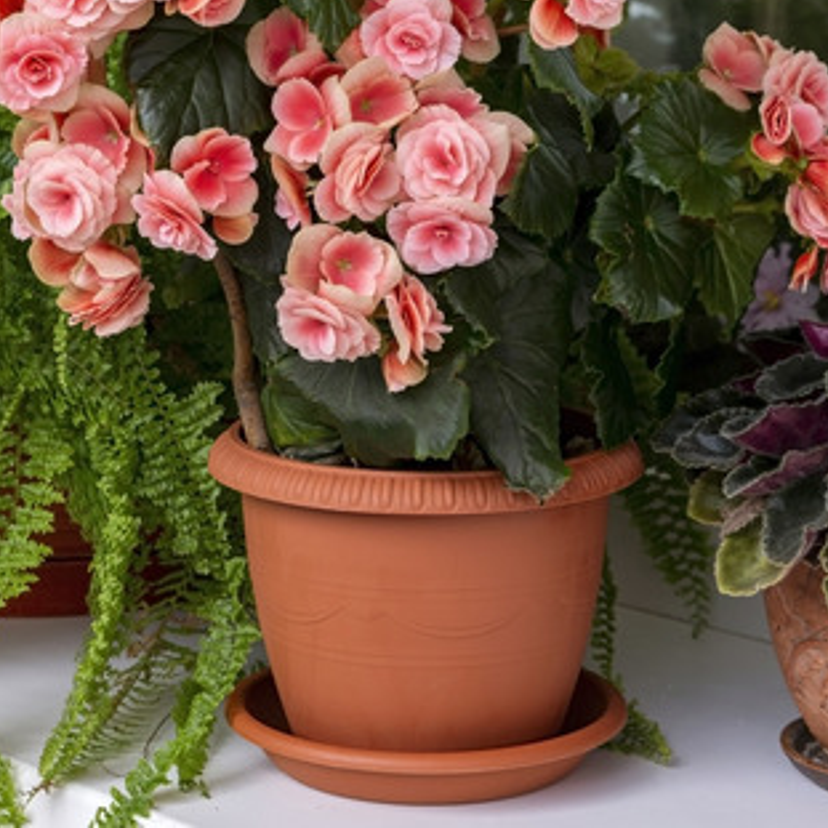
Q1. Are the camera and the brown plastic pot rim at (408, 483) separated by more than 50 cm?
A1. Yes

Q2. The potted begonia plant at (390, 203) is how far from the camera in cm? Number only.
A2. 115.3

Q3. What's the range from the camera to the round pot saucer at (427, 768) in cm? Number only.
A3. 120.5

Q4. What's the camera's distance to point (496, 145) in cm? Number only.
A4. 114.2

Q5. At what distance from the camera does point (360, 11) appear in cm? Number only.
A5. 116.2

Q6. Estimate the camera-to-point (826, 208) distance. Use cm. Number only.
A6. 117.9

